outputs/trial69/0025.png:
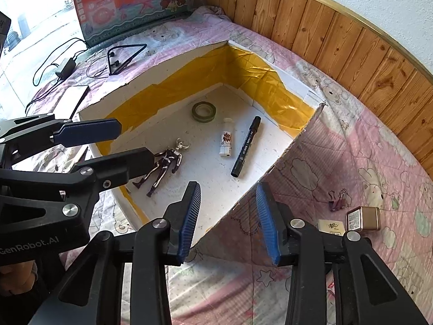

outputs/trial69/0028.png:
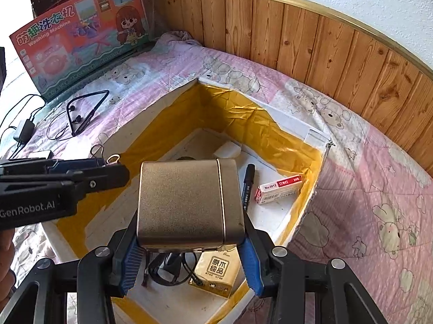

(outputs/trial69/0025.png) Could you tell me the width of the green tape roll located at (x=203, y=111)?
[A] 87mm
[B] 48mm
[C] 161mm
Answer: [B]
